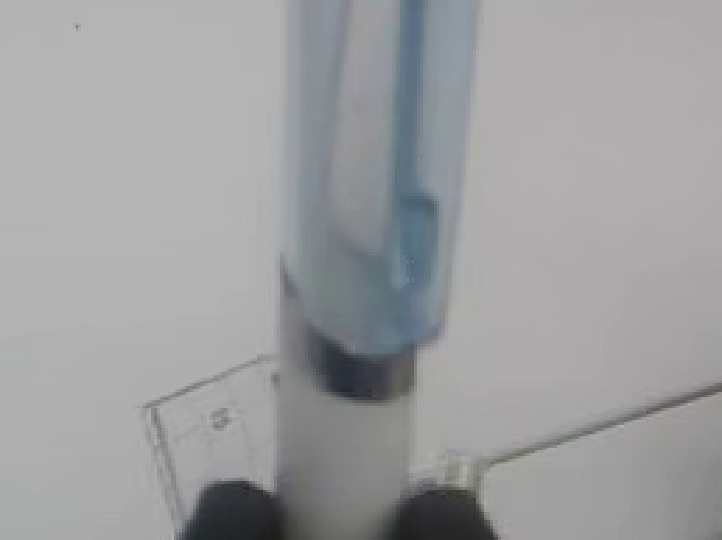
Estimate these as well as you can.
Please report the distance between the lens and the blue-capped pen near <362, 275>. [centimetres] around 10.1 centimetres
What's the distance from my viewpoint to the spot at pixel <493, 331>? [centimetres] around 39.7 centimetres
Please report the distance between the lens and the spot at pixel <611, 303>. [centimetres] around 41.7 centimetres
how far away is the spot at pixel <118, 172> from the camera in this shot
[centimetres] around 43.8 centimetres
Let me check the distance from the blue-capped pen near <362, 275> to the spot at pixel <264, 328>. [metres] around 0.285 metres
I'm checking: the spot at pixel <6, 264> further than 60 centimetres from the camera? no
